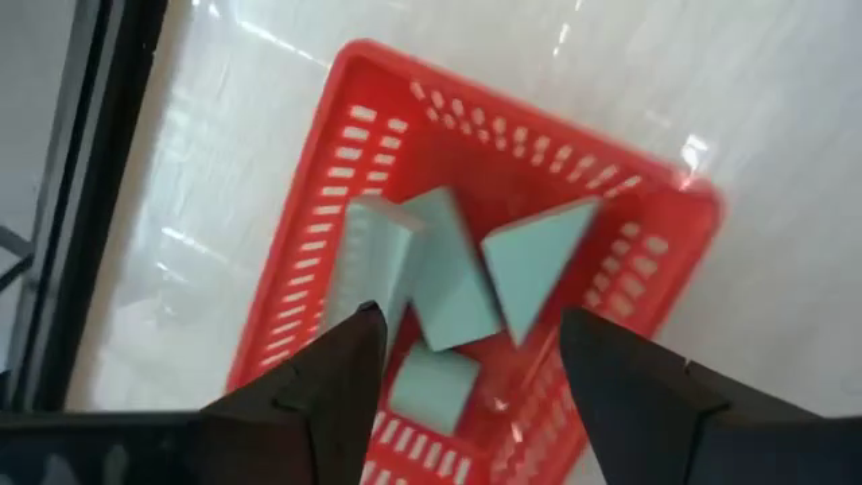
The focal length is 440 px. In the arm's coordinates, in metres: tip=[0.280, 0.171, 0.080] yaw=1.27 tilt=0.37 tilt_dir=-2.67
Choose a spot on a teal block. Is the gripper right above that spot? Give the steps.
Teal block: pixel (528, 248)
Spot straight below the gripper: (500, 288)
Gap right in the picture ≈ 0.009 m
Gap up in the picture ≈ 0.014 m
Picture right, in the arm's axes = (cos(yaw), sin(yaw)) = (cos(1.27), sin(1.27)) = (0.296, 0.955)
Picture up, in the arm's axes = (-sin(yaw), cos(yaw)) = (-0.955, 0.296)
Move = gap right × picture right + gap up × picture up = 0.009 × (0.296, 0.955) + 0.014 × (-0.955, 0.296) = (-0.011, 0.013) m
New position = tip + move = (0.280, 0.171) + (-0.011, 0.013) = (0.269, 0.184) m
Distance to move = √((-0.011)² + 0.013²) = 0.017 m
Lined up (within 0.02 m)? 0.017 < 0.02, so yes
